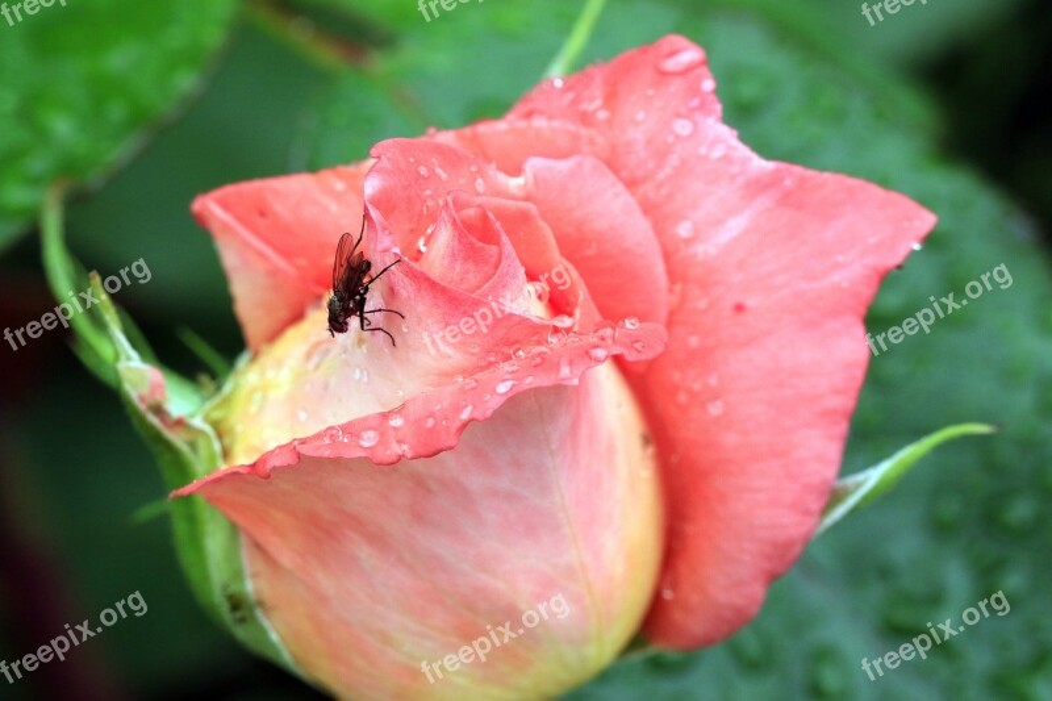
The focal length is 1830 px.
Range to the outer petal located at column 738, row 326? -> 13.0 cm
Estimate how far from the lens the rose is. -> 12.0 cm
the depth at the green sepal located at column 172, row 453? -> 13.1 cm
How far is the outer petal located at column 738, row 326 away from the green sepal located at column 172, row 453? -> 4.1 cm
Pick the farther one: the point at column 1013, row 505 or the fly. -> The point at column 1013, row 505
How far is the point at column 430, row 162 from me, looking through this camera? -> 12.2 cm
